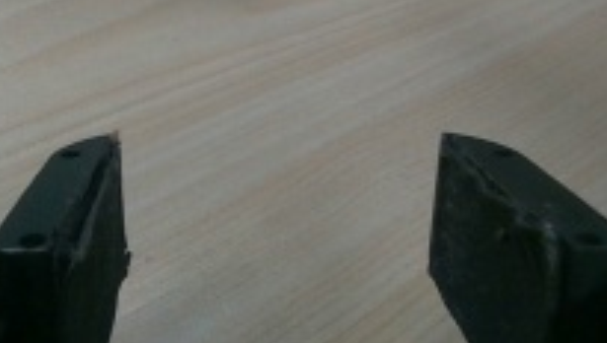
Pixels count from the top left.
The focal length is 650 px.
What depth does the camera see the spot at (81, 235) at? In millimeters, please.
About 75mm.
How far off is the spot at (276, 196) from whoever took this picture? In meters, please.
The spot at (276, 196) sits about 0.152m away.
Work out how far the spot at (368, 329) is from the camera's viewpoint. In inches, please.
The camera is 5.4in from the spot at (368, 329).
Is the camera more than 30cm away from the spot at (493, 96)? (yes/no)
no
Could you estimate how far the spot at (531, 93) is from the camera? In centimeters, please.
Maybe 19.8cm.
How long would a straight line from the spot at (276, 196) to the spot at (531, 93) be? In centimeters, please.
9.2cm
